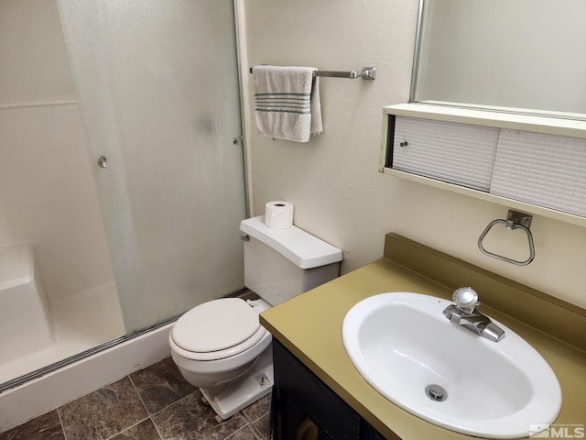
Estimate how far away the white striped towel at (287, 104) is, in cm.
147.2
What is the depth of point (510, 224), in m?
0.985
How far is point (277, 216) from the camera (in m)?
1.708
